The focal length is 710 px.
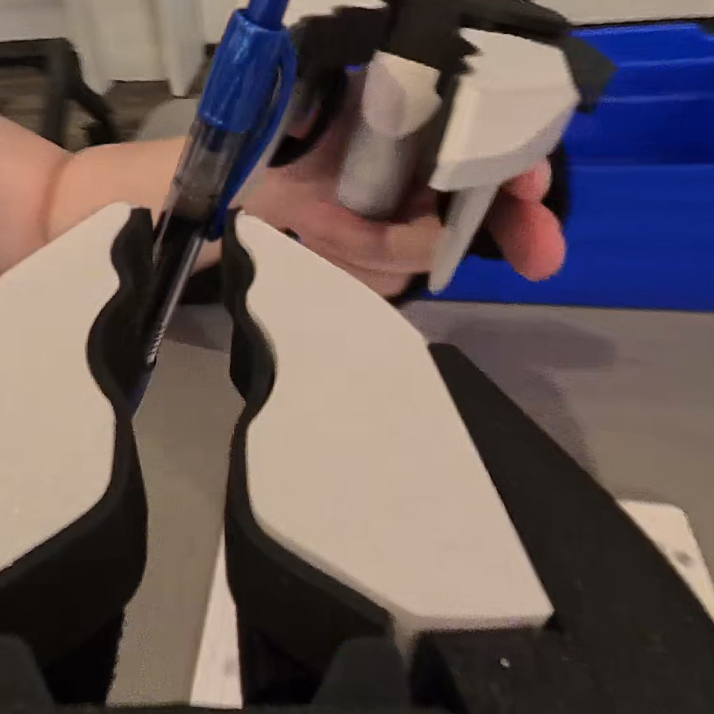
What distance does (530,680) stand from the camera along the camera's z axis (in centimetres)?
6.6

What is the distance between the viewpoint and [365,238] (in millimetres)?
243

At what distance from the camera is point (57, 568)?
64 mm

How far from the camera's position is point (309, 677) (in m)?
0.30

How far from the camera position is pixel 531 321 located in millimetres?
471
